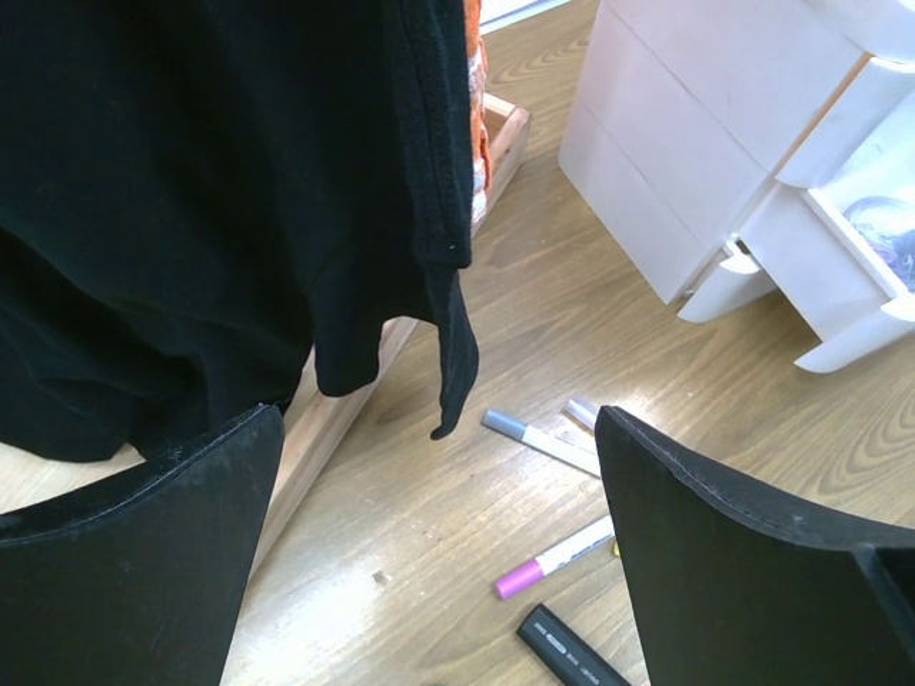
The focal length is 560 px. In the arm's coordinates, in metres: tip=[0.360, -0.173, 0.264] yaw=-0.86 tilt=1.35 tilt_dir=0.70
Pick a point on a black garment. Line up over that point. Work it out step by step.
Black garment: at (236, 177)
Going straight down, the gripper lands at: (434, 547)
Gap right in the picture ~ -0.076 m
Gap up in the picture ~ 0.099 m
Picture right, in the arm's axes = (cos(yaw), sin(yaw)) = (cos(-0.86), sin(-0.86)) = (0.652, -0.758)
Picture up, in the arm's axes = (-sin(yaw), cos(yaw)) = (0.758, 0.652)
Move = gap right * picture right + gap up * picture up = -0.076 * (0.652, -0.758) + 0.099 * (0.758, 0.652) = (0.025, 0.122) m
Target = tip + move = (0.360, -0.173) + (0.025, 0.122) = (0.385, -0.051) m
Length of the move = sqrt(0.025**2 + 0.122**2) = 0.125 m
Already lined up (within 0.02 m)? 0.125 >= 0.02, so no
